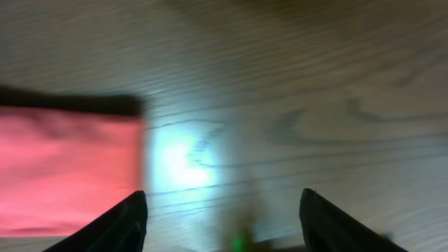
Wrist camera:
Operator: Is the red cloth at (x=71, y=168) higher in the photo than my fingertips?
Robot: Yes
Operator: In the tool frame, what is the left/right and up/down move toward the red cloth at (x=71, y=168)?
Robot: 14.5 cm to the left and 5.6 cm down
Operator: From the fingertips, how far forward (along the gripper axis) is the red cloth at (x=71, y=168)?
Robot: About 10.6 cm
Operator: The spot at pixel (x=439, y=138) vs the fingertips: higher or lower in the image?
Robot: Higher
